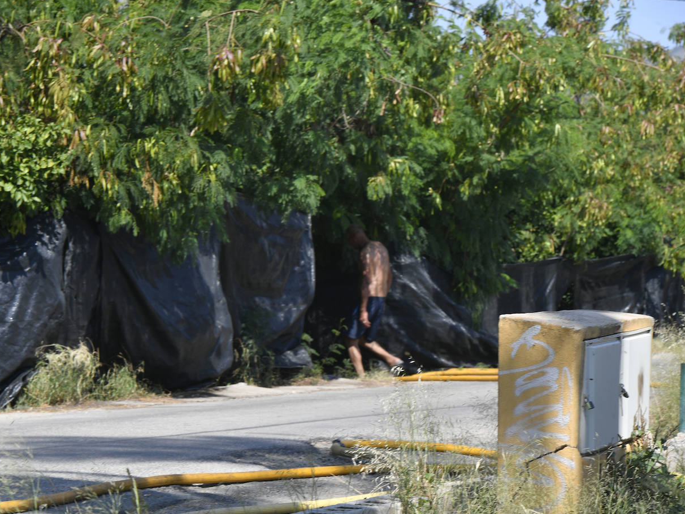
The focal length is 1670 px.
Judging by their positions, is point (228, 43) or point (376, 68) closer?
point (228, 43)

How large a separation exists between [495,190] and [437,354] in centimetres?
294

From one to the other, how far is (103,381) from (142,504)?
9.51 metres

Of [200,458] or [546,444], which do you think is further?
[200,458]

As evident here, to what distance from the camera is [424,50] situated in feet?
67.5

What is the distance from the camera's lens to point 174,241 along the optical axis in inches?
665

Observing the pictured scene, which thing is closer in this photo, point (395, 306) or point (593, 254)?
point (395, 306)

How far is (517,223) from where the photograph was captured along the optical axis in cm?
3009

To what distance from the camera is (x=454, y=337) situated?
81.5 ft

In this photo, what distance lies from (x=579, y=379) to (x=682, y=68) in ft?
74.0

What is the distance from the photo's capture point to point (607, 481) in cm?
855

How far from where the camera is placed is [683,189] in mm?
31812

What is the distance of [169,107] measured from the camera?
52.1 ft

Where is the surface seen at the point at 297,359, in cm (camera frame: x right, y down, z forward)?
(-60, 134, 2195)

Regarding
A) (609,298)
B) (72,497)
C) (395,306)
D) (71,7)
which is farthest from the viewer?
(609,298)

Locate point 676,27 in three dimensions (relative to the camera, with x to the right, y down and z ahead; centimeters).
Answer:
(762, -523, 3816)

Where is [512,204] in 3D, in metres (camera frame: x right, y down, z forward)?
(2.40, -0.74, 23.67)

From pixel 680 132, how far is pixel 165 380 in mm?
15738

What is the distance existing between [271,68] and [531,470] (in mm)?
6872

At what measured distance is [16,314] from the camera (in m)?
15.7

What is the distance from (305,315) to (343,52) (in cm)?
656

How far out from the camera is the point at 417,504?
7630 mm

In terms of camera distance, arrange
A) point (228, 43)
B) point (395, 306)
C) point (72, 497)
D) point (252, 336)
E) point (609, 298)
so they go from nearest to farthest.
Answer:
point (72, 497) < point (228, 43) < point (252, 336) < point (395, 306) < point (609, 298)
